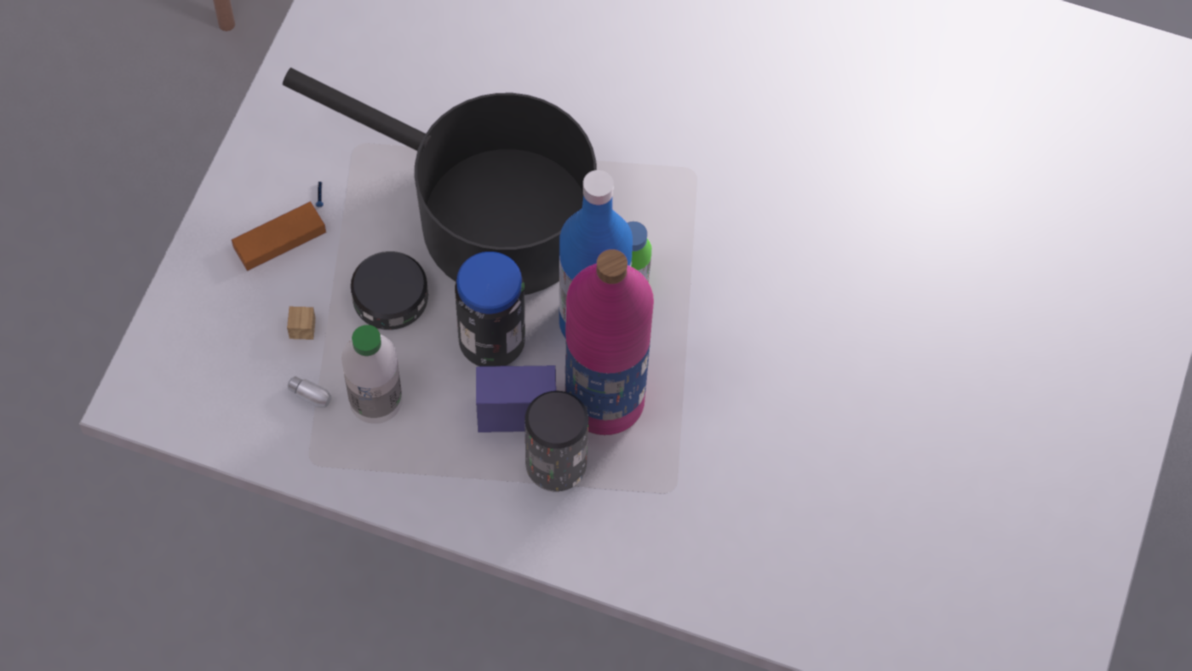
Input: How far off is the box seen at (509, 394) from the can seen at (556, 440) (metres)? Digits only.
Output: 0.10
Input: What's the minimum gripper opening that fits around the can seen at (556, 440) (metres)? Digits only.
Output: 0.06
